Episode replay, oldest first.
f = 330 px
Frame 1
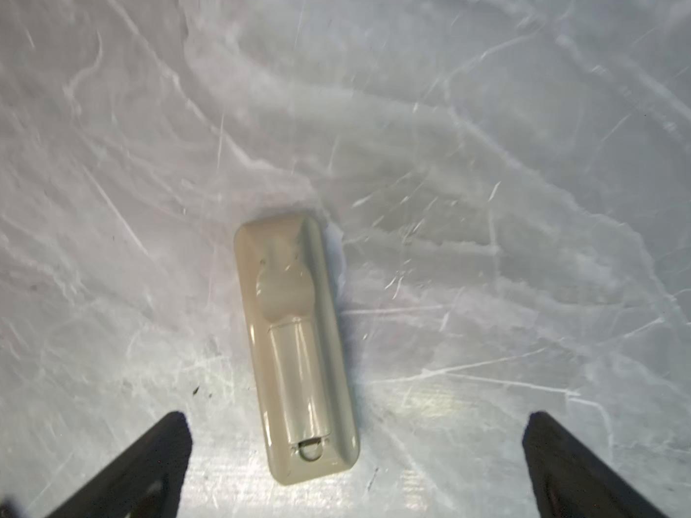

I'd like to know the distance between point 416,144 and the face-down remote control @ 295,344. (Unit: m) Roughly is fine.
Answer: about 0.13 m
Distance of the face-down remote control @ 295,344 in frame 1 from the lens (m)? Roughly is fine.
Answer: about 0.18 m
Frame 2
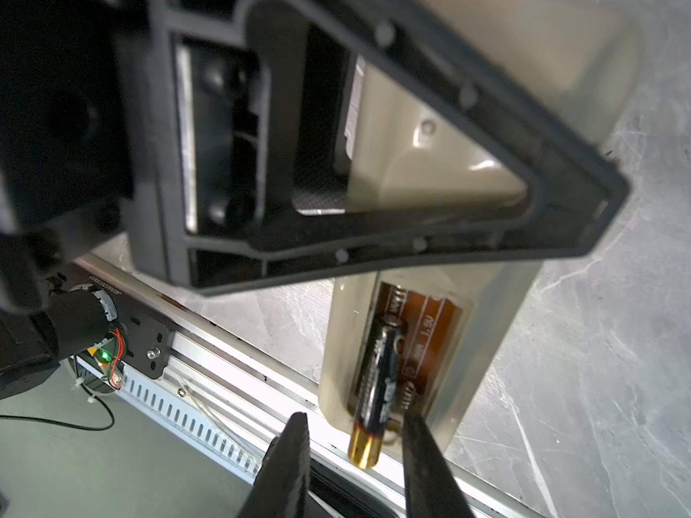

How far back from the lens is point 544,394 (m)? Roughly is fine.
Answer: about 0.27 m
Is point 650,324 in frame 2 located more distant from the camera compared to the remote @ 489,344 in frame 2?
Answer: yes
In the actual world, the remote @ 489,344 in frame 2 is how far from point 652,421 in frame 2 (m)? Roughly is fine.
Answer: about 0.28 m
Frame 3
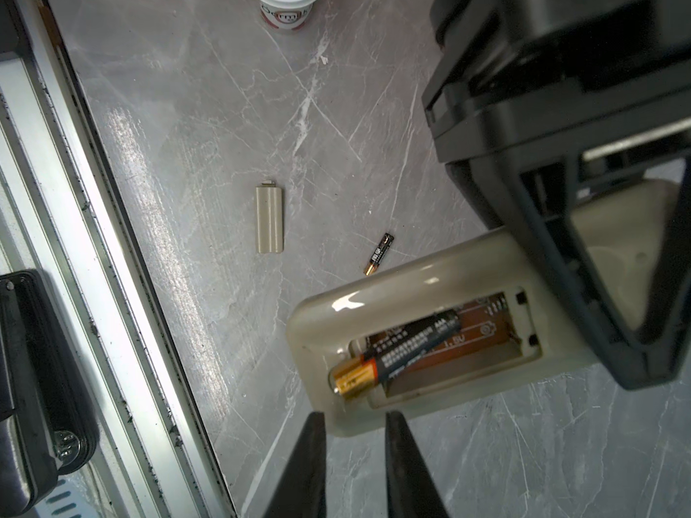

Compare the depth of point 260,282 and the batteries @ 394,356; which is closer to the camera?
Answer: the batteries @ 394,356
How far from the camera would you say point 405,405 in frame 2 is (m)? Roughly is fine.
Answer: about 0.11 m
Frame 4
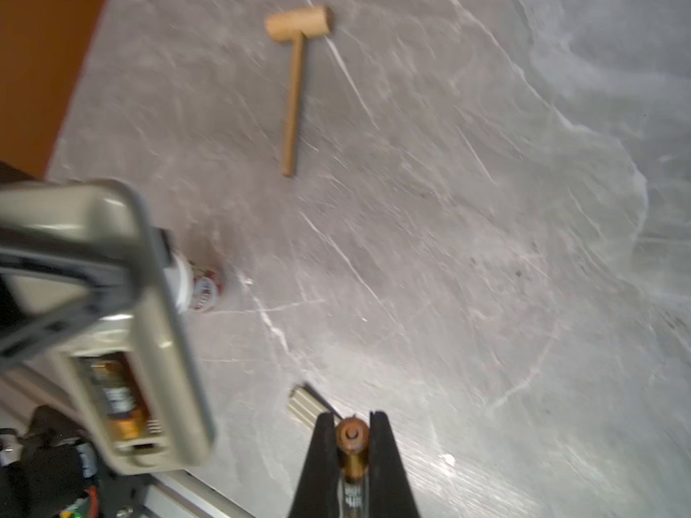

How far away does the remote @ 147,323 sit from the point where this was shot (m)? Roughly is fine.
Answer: about 0.13 m
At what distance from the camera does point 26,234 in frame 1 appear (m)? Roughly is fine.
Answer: about 0.20 m
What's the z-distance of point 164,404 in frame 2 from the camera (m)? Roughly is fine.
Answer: about 0.40 m
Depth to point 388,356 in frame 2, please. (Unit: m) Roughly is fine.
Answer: about 0.09 m
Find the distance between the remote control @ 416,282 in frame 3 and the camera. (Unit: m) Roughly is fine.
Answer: about 0.10 m
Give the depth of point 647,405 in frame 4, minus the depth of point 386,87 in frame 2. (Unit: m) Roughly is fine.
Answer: 0.18 m
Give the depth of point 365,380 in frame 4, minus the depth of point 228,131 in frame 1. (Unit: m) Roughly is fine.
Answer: 0.11 m
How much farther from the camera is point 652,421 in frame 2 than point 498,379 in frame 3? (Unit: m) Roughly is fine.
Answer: 0.15 m
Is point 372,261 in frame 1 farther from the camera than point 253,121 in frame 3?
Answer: no
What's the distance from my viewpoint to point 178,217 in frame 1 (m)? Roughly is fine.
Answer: about 0.20 m
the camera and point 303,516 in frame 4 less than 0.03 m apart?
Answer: no
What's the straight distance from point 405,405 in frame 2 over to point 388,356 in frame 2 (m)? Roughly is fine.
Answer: about 0.02 m
